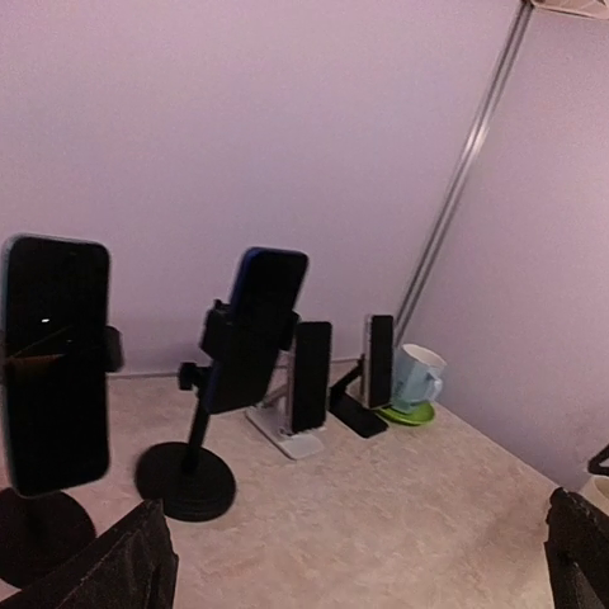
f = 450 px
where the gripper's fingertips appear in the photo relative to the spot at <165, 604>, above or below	above
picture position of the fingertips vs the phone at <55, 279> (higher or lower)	lower
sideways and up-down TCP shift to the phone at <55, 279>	0.160 meters to the left and 0.010 meters up
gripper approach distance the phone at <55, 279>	0.127 meters
